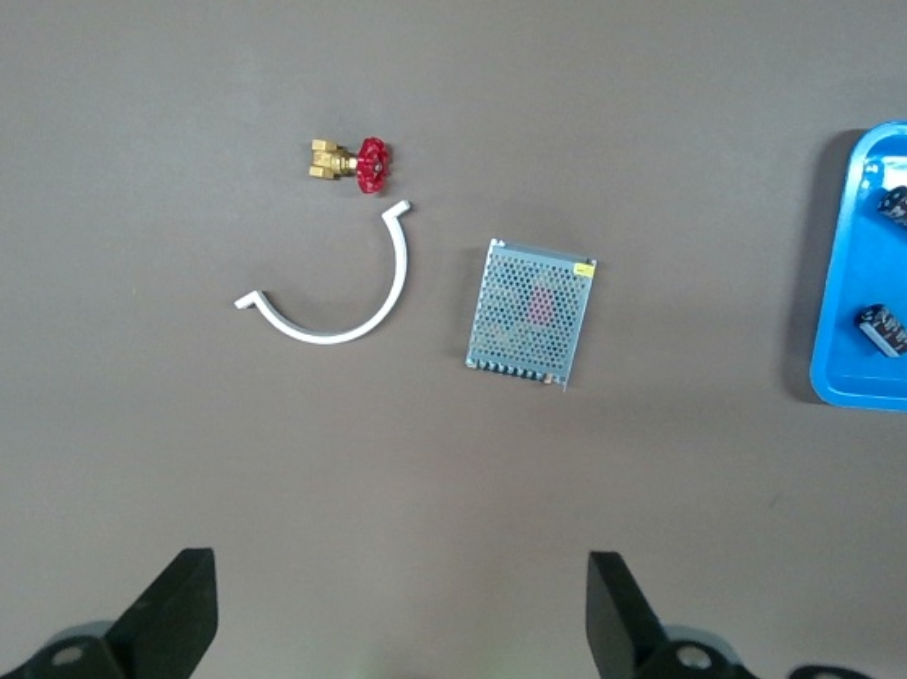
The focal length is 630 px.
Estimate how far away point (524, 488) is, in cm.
67.2
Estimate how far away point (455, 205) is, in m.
0.618
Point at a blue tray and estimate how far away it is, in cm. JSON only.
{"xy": [878, 267], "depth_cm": 60.5}
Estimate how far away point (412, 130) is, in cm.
60.7
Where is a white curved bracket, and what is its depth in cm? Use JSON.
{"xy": [257, 299], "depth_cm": 62.4}
